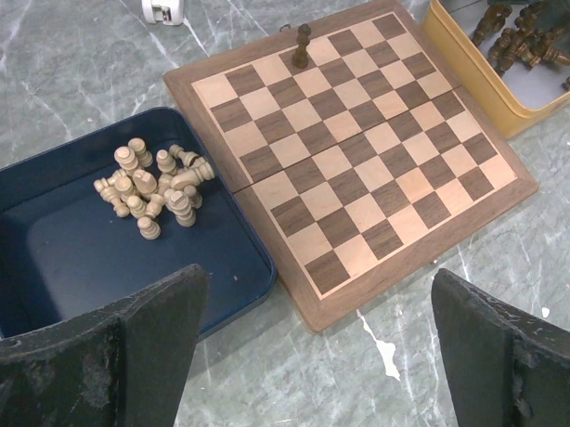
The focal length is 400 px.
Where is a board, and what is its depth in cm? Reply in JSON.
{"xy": [369, 166], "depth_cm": 39.7}
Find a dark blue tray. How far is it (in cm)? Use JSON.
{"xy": [60, 257], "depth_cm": 34.0}
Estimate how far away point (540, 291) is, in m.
0.418
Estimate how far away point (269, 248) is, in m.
0.352
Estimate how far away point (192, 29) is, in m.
0.439
